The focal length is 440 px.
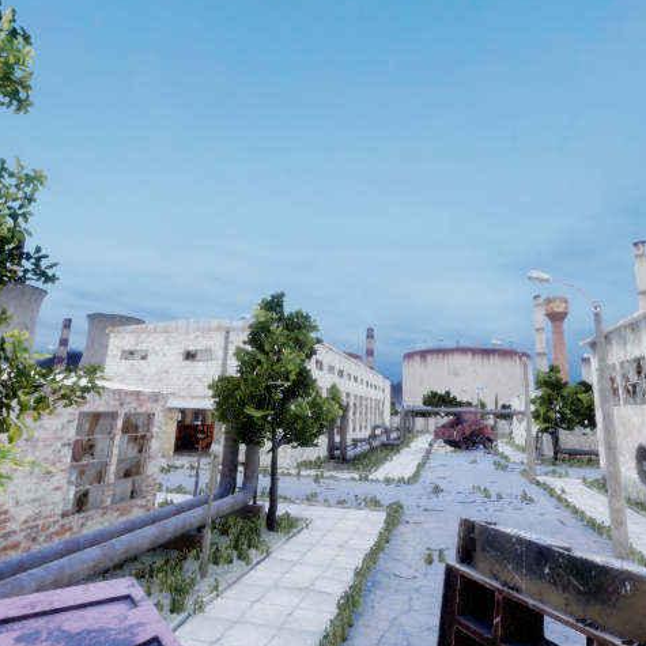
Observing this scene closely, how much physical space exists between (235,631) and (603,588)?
7.46 meters

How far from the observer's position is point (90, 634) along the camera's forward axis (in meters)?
2.82

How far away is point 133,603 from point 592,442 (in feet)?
186

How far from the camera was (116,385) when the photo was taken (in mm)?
17425

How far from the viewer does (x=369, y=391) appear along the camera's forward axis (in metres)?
70.6

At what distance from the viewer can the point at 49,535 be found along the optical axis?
13.0 meters

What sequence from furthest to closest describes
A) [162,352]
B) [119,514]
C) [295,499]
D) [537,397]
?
[537,397], [162,352], [295,499], [119,514]

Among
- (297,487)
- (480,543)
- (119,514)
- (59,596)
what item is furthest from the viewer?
(297,487)

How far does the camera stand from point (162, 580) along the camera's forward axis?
38.2 feet

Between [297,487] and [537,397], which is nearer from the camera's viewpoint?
[297,487]

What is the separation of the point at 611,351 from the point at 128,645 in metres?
30.6

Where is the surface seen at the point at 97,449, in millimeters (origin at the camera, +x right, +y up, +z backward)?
(-9073, -5114, -18284)

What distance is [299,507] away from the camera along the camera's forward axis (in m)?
21.1

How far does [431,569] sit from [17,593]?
34.1ft

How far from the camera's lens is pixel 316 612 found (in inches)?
405

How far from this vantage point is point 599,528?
17.4 metres

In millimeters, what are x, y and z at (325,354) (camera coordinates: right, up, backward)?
(401, -3272, -45504)

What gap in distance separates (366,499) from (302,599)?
12.2 metres

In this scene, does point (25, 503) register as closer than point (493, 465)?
Yes

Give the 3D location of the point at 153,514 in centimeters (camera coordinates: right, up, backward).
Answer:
(-519, -590, -1388)

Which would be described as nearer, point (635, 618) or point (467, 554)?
point (635, 618)

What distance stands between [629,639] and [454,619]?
8.52 ft

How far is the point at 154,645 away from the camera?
277cm
